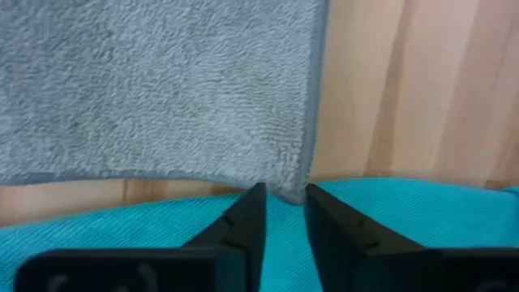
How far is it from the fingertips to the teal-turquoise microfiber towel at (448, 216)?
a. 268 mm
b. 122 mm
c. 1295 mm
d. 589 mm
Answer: b. 122 mm
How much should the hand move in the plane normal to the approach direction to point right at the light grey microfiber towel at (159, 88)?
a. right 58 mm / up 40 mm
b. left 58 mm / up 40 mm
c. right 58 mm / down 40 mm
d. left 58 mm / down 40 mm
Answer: b. left 58 mm / up 40 mm
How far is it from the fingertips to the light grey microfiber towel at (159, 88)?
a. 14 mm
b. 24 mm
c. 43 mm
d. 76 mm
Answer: d. 76 mm
